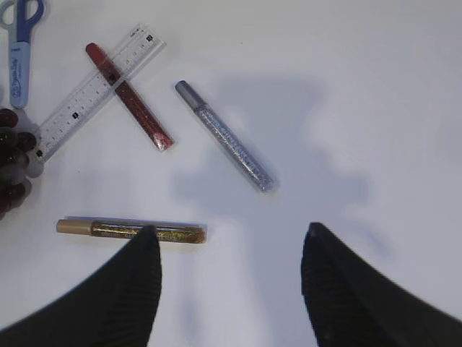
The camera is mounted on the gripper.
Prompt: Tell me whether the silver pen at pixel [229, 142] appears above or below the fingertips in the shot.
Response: above

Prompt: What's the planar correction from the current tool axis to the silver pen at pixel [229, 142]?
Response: 0.4 cm right, then 4.1 cm down

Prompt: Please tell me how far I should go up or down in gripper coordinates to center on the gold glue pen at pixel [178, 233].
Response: 10.6 cm down

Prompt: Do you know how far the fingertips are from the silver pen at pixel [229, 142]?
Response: about 19.3 cm

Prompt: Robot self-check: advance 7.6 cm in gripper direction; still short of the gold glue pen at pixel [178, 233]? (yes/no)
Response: yes

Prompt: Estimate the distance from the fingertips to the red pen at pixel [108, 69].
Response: about 26.7 cm

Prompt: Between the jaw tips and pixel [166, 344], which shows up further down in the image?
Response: pixel [166, 344]

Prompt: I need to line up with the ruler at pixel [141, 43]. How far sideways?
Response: 7.6 cm left

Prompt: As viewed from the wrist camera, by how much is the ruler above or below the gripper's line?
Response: 3.5 cm up

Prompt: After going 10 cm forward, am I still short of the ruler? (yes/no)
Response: yes

